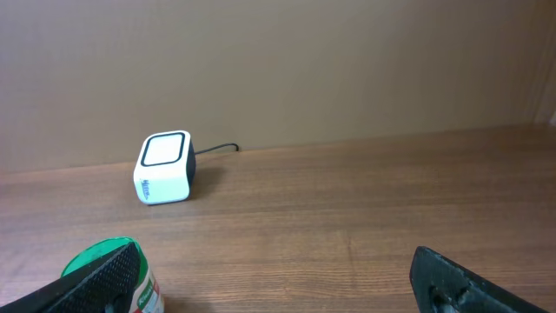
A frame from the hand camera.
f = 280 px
(1) Find the jar. Give the pixel, then the depth in millimeters.
Solution: column 147, row 296, 252 mm
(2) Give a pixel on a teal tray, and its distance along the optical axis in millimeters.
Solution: No teal tray in view.
